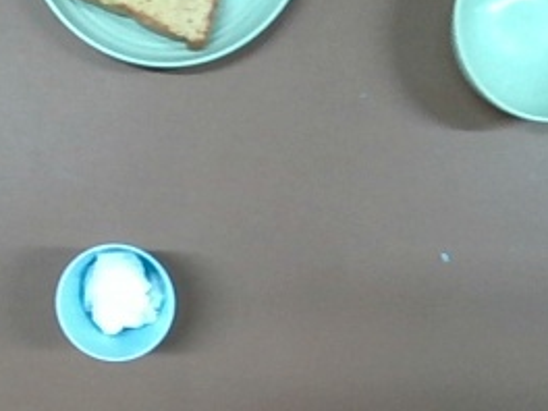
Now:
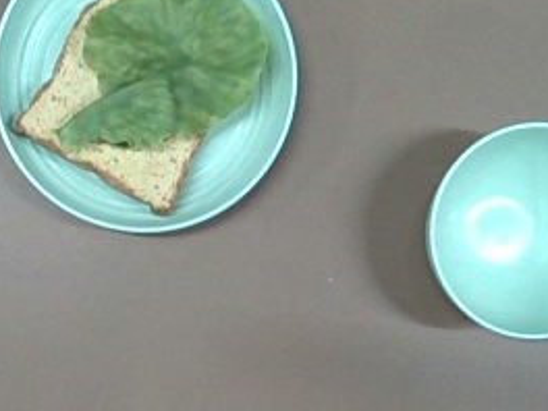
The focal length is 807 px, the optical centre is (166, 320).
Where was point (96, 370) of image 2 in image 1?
[151, 206]
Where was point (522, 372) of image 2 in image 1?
out of view
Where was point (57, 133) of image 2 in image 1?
out of view
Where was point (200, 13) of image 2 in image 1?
out of view
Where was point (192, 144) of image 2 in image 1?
out of view
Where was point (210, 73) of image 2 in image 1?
out of view
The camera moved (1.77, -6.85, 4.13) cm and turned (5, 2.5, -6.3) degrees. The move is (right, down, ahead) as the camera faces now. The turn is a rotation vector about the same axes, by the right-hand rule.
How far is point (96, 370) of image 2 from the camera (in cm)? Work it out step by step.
In image 1: (151, 206)
Lens distortion: small
Corrected for the turn = (151, 206) rotated by (-5, -2.5, 6.3) degrees = (125, 274)
Shift in y = 274 - 370 = -96 px
Pixels from centre = 274 - 320 = -46 px
Depth = (focal length * move down - pixels from centre * move ahead) / shift = (807 * (-6.85) - (-46) * 4.13) / (-96) = (-5527.95 - (-189.98)) / (-96) = -5337.97 / (-96) = 55.6 cm
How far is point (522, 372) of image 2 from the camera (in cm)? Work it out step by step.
In image 1: out of view, so can't triangulate
Estimated depth: about 56.1 cm
